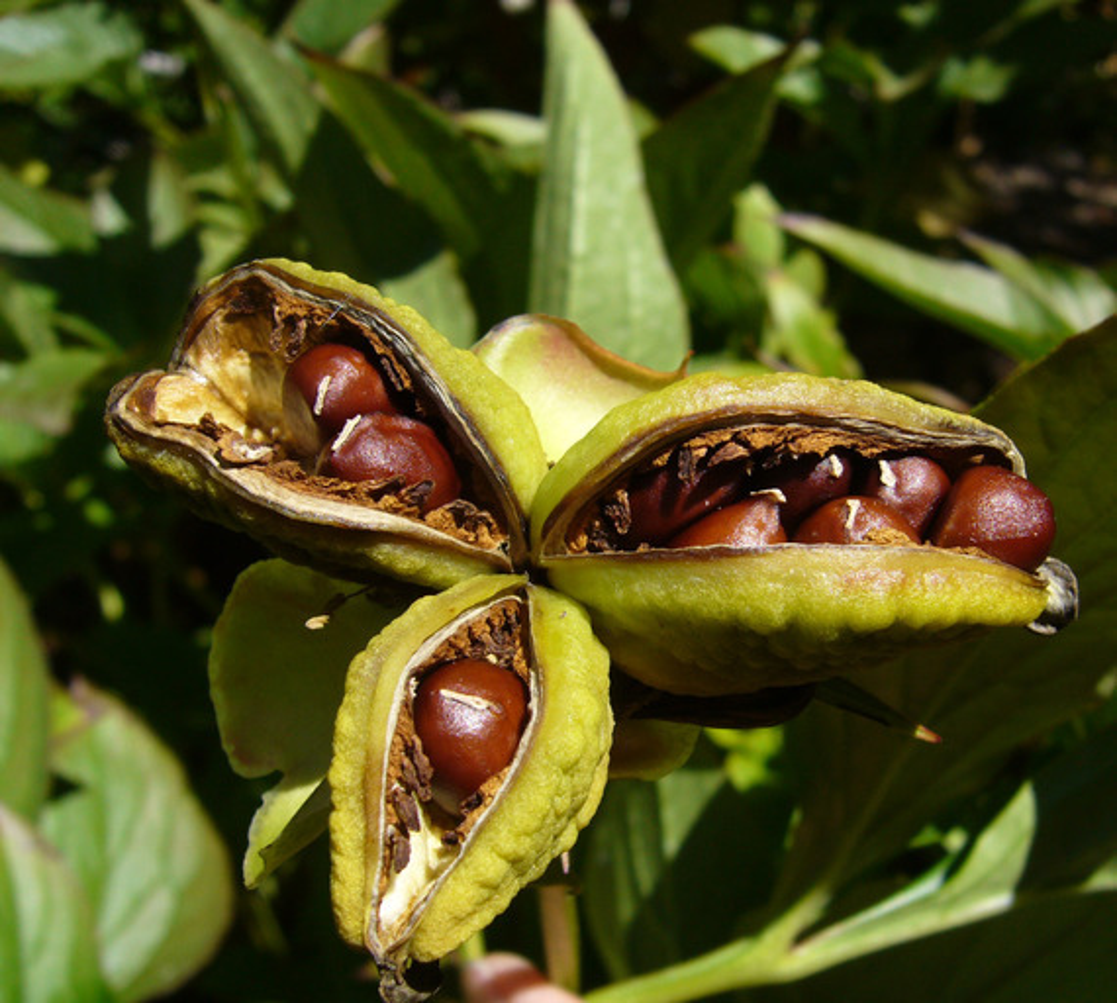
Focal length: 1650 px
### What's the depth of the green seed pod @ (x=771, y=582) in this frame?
115 millimetres

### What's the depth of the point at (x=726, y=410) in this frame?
121 millimetres

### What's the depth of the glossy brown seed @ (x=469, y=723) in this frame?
119 millimetres

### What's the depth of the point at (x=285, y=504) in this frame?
122 millimetres

